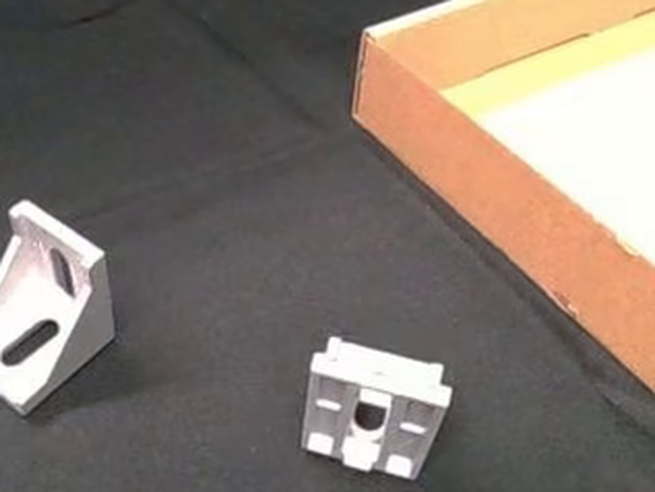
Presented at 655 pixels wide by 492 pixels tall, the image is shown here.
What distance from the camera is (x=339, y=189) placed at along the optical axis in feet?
1.036

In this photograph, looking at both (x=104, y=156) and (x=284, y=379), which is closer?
(x=284, y=379)

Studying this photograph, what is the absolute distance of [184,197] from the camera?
11.97 inches

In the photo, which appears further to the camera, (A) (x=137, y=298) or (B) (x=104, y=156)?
(B) (x=104, y=156)

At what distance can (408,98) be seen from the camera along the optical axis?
12.20 inches

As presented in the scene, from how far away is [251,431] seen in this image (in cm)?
23.8

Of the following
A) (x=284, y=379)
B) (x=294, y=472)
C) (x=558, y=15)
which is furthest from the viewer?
(x=558, y=15)

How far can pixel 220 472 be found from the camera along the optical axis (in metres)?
0.228

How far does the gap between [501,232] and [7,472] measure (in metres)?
0.182

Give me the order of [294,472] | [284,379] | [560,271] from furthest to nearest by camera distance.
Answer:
[560,271]
[284,379]
[294,472]

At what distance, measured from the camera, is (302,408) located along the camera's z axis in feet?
0.806

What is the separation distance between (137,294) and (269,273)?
0.046 metres

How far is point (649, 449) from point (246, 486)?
0.118 metres

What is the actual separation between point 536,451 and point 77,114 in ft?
0.717

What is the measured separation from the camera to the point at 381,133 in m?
0.334

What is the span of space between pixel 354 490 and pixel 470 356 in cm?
6.2

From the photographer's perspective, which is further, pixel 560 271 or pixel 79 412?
pixel 560 271

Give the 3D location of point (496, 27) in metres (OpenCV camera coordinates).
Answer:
(0.069, -0.090, 0.360)

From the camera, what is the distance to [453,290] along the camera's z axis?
0.937ft

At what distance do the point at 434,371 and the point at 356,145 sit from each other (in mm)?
114

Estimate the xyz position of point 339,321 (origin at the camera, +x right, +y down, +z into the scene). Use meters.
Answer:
(0.004, 0.025, 0.271)

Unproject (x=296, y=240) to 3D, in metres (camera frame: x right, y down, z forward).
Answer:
(-0.011, -0.002, 0.294)

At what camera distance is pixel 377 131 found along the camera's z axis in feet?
1.098
